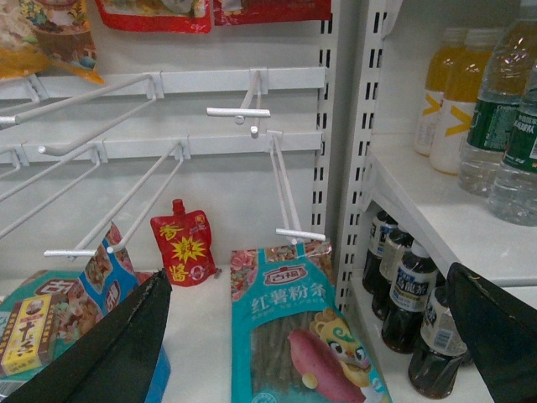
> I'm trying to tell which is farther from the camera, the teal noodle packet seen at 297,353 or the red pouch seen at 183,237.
The red pouch
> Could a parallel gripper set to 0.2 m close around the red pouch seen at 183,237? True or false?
True
